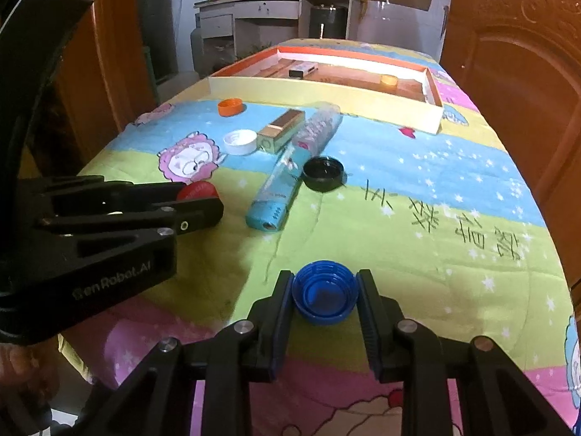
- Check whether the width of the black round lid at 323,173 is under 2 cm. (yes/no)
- No.
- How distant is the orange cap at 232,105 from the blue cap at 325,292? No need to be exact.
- 25 cm.
